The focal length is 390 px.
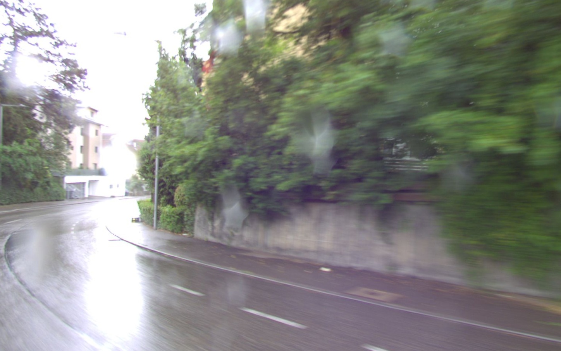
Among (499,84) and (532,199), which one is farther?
(532,199)

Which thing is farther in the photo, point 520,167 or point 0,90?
point 0,90

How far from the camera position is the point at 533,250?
5624 mm

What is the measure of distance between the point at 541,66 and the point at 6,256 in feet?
35.4

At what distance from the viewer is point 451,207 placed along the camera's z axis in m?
6.51

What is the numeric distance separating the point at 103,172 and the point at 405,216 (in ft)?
210

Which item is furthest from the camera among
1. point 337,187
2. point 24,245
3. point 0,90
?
point 0,90

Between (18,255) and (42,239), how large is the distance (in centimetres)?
342

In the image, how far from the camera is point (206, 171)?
1077 cm

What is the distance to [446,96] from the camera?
573cm

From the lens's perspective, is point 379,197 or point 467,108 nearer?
point 467,108

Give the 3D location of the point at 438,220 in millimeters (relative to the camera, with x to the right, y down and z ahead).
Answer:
(2723, 749, 6727)

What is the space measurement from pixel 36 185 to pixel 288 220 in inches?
1493

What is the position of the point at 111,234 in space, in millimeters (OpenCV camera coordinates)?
(-6104, 2065, 13739)

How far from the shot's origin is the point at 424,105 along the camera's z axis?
5.87 metres

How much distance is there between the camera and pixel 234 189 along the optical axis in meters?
11.2

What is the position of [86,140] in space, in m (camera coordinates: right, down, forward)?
(-31.70, -5.58, 62.40)

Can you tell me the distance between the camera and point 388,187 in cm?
715

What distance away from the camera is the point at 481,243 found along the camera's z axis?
6.11 metres

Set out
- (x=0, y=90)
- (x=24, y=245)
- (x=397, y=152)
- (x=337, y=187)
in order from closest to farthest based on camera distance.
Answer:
(x=397, y=152) < (x=337, y=187) < (x=24, y=245) < (x=0, y=90)

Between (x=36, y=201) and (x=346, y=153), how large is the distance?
3352 centimetres

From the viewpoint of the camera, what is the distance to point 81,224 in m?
16.7

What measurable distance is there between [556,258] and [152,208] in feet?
53.2
